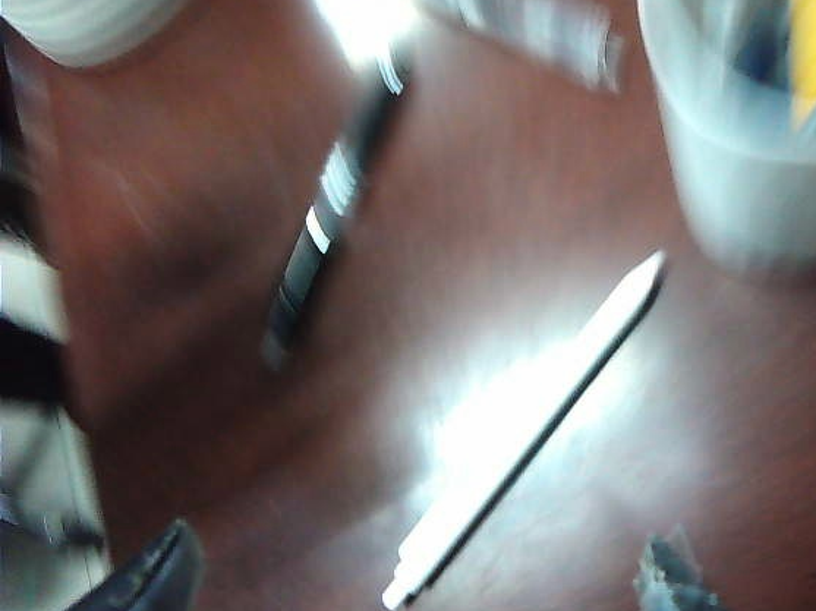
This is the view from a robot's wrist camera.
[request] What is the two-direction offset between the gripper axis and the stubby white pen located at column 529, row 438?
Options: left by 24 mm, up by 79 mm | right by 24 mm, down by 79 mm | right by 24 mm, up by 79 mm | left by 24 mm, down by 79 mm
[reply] right by 24 mm, down by 79 mm
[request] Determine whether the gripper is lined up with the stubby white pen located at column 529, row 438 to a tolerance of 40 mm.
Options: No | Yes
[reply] No
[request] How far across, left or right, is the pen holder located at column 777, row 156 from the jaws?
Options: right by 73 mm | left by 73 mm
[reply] right by 73 mm
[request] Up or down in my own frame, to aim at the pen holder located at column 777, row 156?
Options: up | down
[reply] up
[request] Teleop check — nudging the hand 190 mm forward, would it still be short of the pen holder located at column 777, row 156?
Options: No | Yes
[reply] No
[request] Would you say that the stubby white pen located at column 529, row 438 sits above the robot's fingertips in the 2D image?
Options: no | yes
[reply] yes
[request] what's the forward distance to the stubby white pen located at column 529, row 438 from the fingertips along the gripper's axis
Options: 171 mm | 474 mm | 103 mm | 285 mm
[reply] 103 mm
